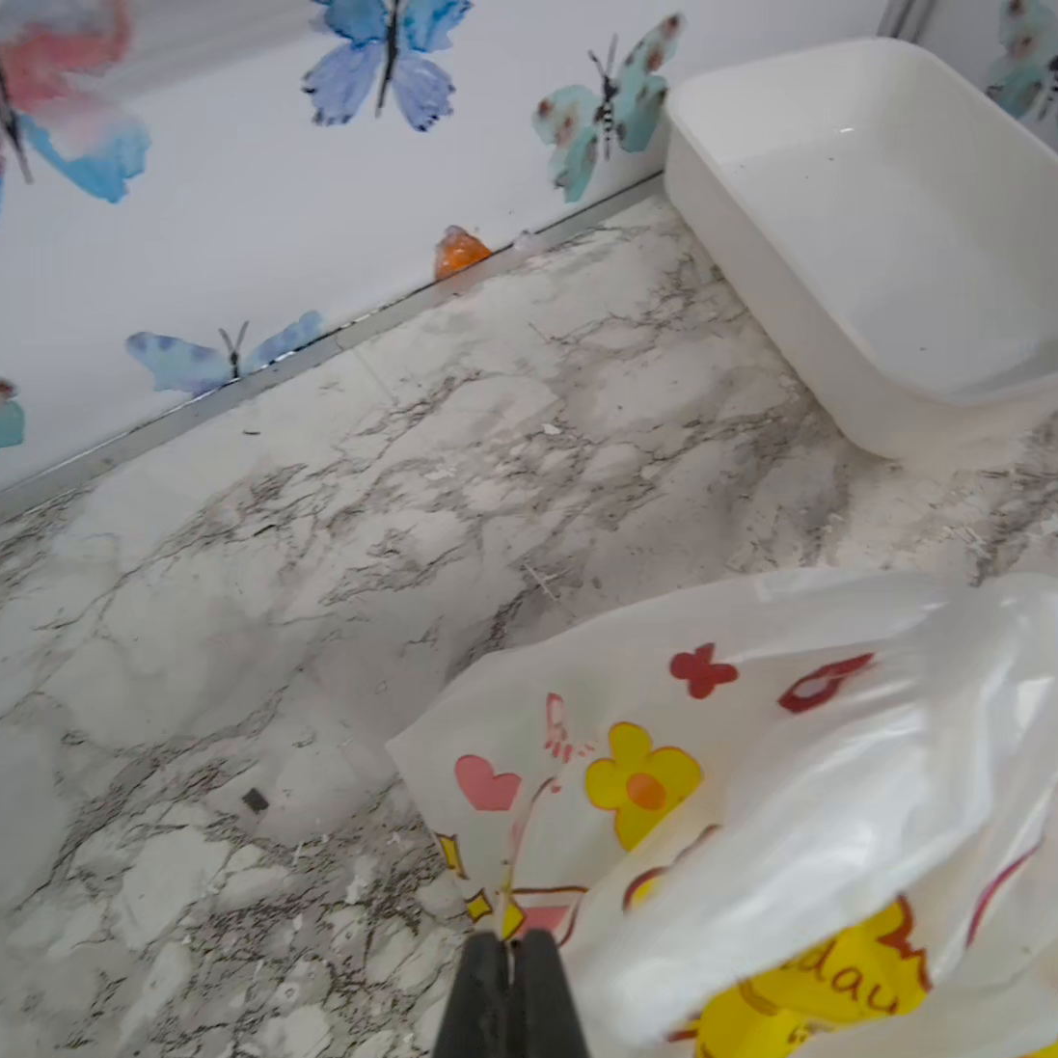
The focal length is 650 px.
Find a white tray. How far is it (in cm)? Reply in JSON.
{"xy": [950, 283], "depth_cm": 51.4}
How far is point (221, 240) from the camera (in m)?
0.418
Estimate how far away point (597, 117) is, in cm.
52.5
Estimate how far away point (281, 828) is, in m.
0.336
